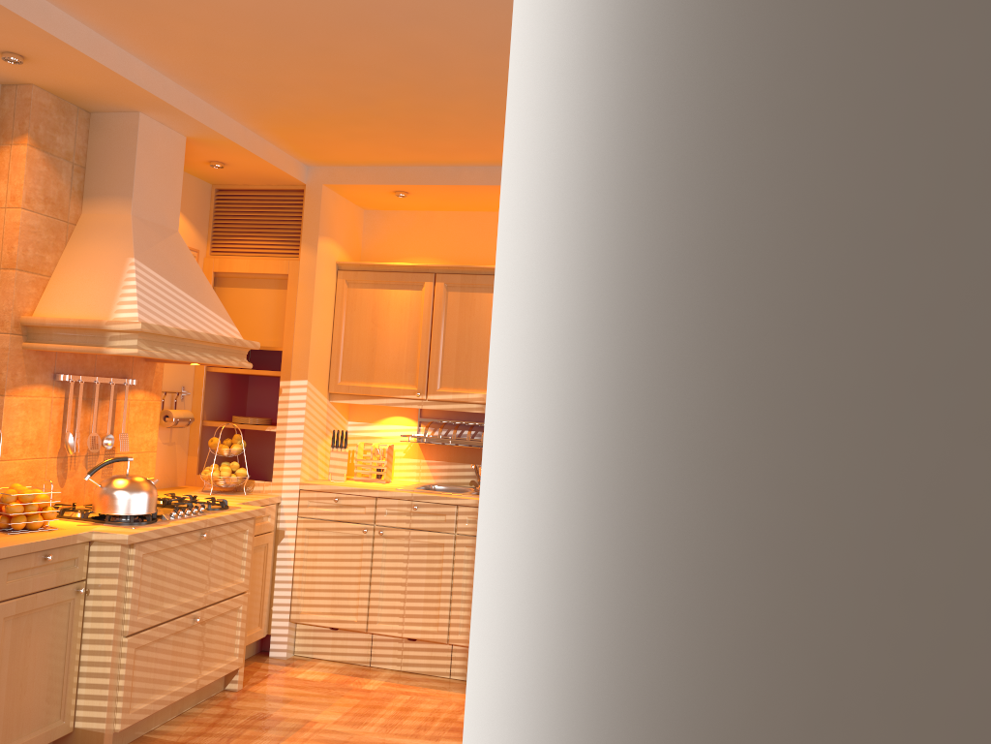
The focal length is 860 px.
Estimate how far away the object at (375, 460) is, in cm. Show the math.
Endpoints: (372, 443), (372, 482)
Real size: about 22.9 cm
Apparent size = 482 - 443 = 39 px
Depth = focal length * real size / apparent size = 860 * 22.9 / 39 = 505.0 cm
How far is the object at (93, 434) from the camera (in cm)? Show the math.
Endpoints: (94, 381), (94, 453)
Real size: about 32.1 cm
Apparent size = 453 - 381 = 72 px
Depth = focal length * real size / apparent size = 860 * 32.1 / 72 = 383.4 cm
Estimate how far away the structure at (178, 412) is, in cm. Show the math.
Endpoints: (183, 386), (183, 427)
Real size: about 21.8 cm
Apparent size = 427 - 386 = 41 px
Depth = focal length * real size / apparent size = 860 * 21.8 / 41 = 457.3 cm
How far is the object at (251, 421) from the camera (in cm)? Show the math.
Endpoints: (231, 419), (271, 422)
Real size: about 23.0 cm
Apparent size = sqrt((271 - 231)^2 + (422 - 419)^2) = 40 px
Depth = focal length * real size / apparent size = 860 * 23.0 / 40 = 494.5 cm
